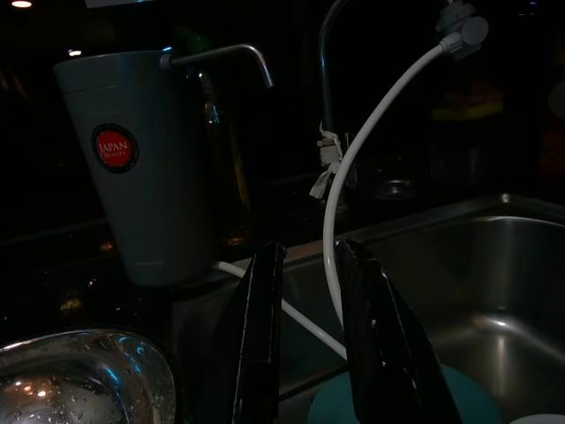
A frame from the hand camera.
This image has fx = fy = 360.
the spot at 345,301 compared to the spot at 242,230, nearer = The spot at 345,301
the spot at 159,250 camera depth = 0.380 metres
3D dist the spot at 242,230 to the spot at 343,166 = 0.171 metres
